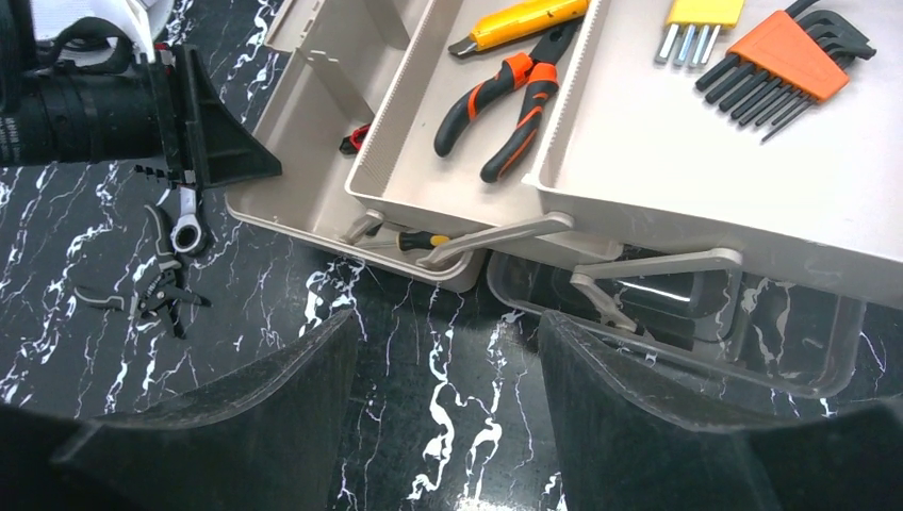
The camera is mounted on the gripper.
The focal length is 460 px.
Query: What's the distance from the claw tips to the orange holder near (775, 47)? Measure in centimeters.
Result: 22.0
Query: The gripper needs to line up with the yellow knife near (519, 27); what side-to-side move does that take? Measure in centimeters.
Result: 5.8 to the right
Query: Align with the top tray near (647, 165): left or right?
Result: right
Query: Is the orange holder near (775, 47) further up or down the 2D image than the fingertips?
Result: up
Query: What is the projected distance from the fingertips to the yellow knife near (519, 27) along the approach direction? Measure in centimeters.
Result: 25.0
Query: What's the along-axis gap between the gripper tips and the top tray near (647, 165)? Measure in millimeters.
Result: 97
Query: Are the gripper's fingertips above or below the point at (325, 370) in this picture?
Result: above
